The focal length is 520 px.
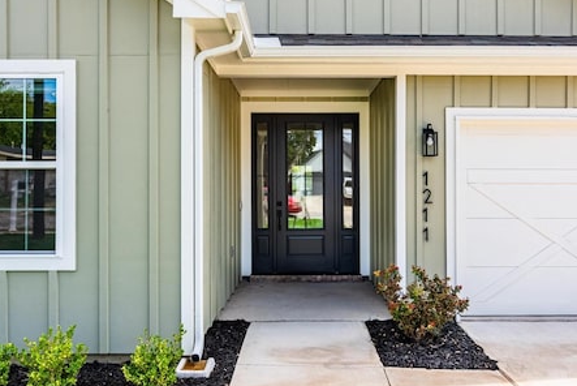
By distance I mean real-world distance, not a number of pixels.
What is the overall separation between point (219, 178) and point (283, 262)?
2512 millimetres

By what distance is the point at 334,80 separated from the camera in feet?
21.2

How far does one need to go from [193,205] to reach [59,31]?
1.84 metres

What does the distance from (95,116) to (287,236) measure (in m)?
4.03

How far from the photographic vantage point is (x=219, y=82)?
19.2 feet

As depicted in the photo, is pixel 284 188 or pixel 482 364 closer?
pixel 482 364

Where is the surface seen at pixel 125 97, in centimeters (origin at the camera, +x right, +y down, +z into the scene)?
(-137, -81, 443)

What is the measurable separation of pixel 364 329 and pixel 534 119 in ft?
9.72

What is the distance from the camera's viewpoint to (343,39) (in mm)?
5524

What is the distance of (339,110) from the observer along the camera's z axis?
7.73 meters

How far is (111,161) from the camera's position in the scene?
4.44m

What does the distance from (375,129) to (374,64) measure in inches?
75.9

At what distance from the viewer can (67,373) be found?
382 cm

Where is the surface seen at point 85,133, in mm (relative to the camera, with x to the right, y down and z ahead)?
(-1709, -501, 4434)

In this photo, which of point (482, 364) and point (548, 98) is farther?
point (548, 98)

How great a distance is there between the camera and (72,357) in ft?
13.6

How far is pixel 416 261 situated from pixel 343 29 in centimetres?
275

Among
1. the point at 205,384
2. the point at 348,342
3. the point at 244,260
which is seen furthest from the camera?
the point at 244,260

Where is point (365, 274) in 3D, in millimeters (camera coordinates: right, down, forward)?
(1152, 1214, 7695)

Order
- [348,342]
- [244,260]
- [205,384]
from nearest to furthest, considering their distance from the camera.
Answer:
[205,384]
[348,342]
[244,260]

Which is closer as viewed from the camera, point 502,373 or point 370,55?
point 502,373

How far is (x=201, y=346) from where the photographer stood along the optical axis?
14.5 feet

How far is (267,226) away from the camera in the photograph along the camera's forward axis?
788 cm
